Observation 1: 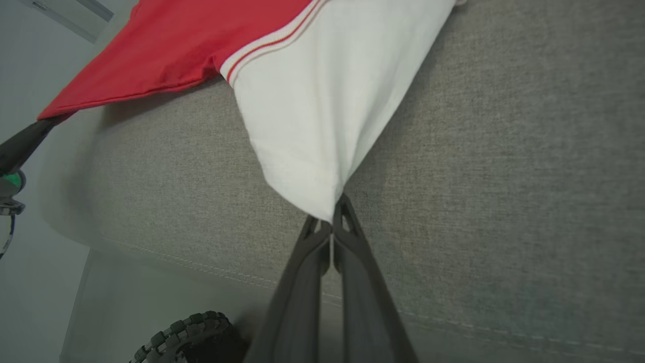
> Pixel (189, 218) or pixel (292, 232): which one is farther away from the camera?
pixel (189, 218)
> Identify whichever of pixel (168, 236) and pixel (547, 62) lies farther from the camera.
pixel (168, 236)
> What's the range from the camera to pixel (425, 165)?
0.112 m
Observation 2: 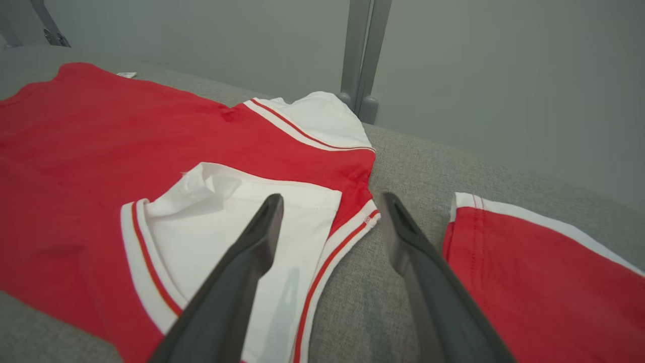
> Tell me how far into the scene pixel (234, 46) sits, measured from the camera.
0.534 m
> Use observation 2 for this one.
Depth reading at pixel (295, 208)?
0.183 m
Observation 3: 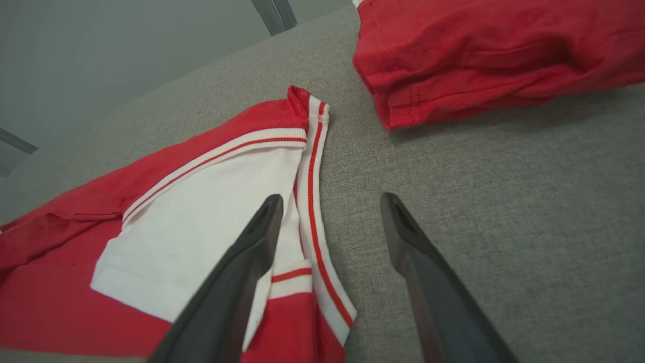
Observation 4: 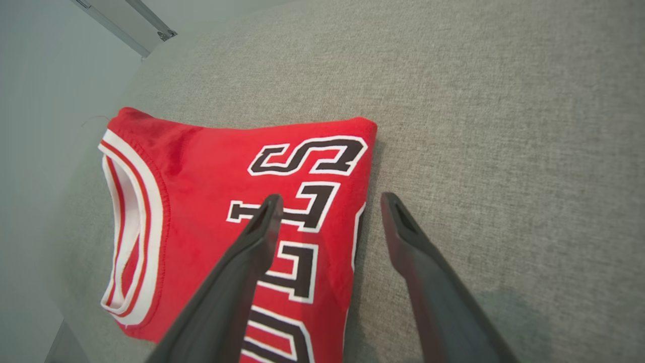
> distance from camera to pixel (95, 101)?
0.625 m
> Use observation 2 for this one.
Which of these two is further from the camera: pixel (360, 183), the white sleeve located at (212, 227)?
pixel (360, 183)
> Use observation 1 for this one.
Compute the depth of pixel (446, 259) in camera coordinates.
0.105 m
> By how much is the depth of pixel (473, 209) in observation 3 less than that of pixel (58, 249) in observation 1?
0.500 m
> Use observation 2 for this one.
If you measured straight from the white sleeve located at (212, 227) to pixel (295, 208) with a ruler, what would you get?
0.058 m
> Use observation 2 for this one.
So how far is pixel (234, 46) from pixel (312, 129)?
0.416 m
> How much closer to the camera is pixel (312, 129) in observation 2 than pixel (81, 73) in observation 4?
0.346 m
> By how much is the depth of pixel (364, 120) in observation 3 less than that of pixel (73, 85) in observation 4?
0.406 m
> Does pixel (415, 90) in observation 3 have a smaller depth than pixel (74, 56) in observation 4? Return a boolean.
true
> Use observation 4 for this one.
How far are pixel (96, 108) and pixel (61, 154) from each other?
0.144 m
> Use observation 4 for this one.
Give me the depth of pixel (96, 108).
0.628 m
